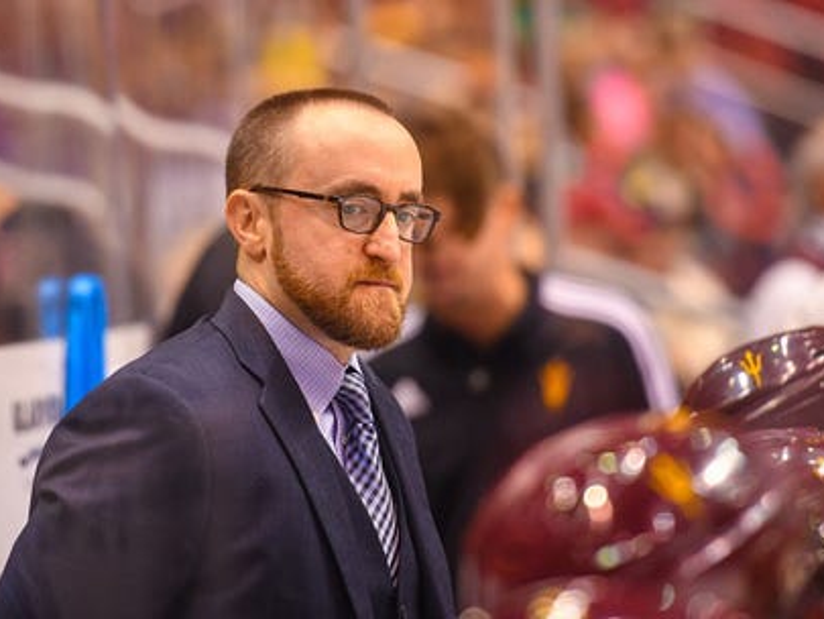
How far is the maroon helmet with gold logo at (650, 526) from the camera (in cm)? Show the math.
Edge pixels: (468, 529), (802, 529)
Real size ~ 34.0 cm
Size in pixels = 802 - 468 = 334 px
Focal length ~ 4480 px
Depth = focal length * real size / size in pixels = 4480 * 34.0 / 334 = 456.0 cm
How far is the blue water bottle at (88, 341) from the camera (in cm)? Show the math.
Edge pixels: (78, 273), (78, 402)
Real size ~ 23.8 cm
Size in pixels = 402 - 273 = 129 px
Depth = focal length * real size / size in pixels = 4480 * 23.8 / 129 = 826.5 cm
